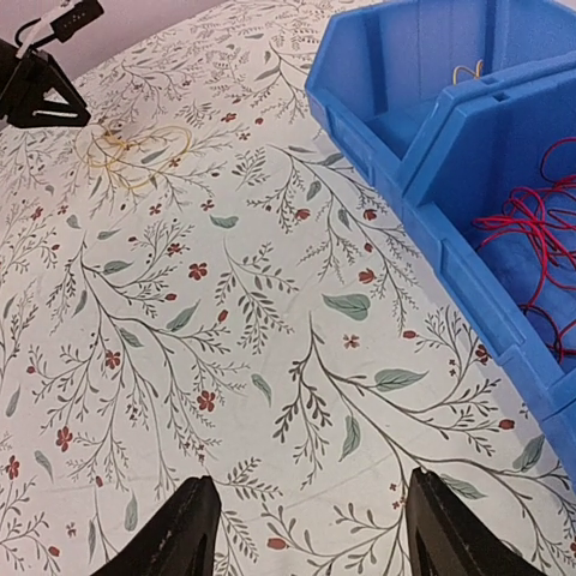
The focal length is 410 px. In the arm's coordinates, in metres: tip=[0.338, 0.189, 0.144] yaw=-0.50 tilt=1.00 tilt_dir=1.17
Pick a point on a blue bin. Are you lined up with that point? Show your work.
Blue bin: pixel (383, 99)
Where the gripper would land if it went straight down: (347, 502)
Error right in the image ≈ 0.062 m
Error up in the image ≈ 0.323 m
Image right, in the arm's axes = (cos(yaw), sin(yaw)) = (cos(-0.50), sin(-0.50)) = (0.878, -0.479)
Image up, in the arm's axes = (-sin(yaw), cos(yaw)) = (0.479, 0.878)
Move = error right × image right + error up × image up = 0.062 × (0.878, -0.479) + 0.323 × (0.479, 0.878) = (0.209, 0.254) m
Target = tip + move = (0.338, 0.189) + (0.209, 0.254) = (0.547, 0.443) m
Distance to move = √(0.209² + 0.254²) = 0.329 m
Lined up (within 0.02 m)? 0.329 ≥ 0.02, so no
